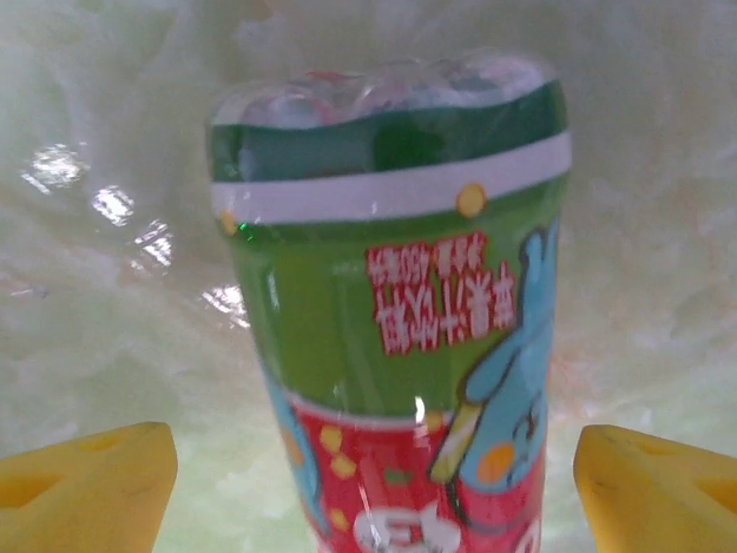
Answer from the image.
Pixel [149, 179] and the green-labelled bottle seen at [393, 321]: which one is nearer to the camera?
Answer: The green-labelled bottle seen at [393, 321].
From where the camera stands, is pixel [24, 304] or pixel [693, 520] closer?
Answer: Pixel [693, 520].
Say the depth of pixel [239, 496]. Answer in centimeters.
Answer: 15.9 cm.
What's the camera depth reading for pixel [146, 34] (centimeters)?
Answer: 9.9 cm.
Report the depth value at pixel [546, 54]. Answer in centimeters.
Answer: 11.0 cm.
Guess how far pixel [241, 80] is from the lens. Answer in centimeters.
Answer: 10.5 cm.
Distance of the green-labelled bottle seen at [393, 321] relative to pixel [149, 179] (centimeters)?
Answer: 7.9 cm.
